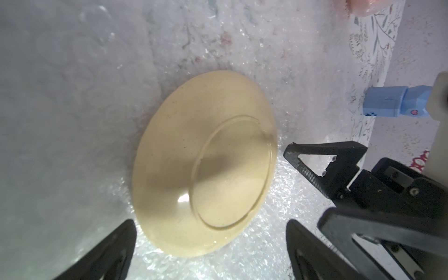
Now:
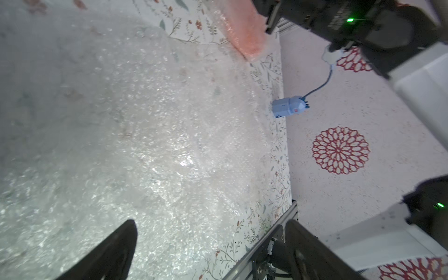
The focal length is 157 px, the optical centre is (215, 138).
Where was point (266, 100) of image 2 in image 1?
[359, 87]
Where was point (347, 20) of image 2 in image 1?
moved
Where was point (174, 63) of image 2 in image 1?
[207, 16]
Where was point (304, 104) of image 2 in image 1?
[439, 104]
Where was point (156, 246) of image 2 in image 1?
out of view
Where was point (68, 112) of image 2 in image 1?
out of view
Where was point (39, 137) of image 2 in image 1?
out of view
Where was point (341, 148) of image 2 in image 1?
out of view
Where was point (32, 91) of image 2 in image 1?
out of view
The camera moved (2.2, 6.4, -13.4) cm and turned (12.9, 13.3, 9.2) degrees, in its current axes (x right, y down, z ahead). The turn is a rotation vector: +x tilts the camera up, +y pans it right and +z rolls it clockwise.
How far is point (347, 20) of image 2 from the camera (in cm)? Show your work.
Match in image 1: it moved, so can't triangulate
Estimated depth ≈ 20.7 cm
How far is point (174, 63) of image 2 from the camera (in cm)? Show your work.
Match in image 1: (207, 16)
Lens distortion: small, but non-square pixels can throw off triangulation
Estimated depth ≈ 25.5 cm
